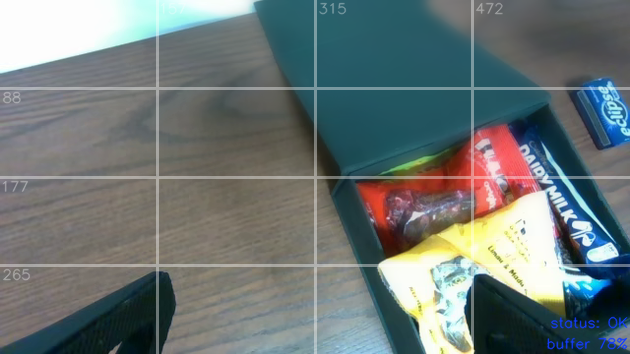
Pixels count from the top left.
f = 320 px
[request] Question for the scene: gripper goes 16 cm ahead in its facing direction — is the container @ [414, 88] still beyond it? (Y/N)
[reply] Y
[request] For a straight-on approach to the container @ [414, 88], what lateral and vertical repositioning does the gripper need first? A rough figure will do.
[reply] right: 9 cm; up: 2 cm
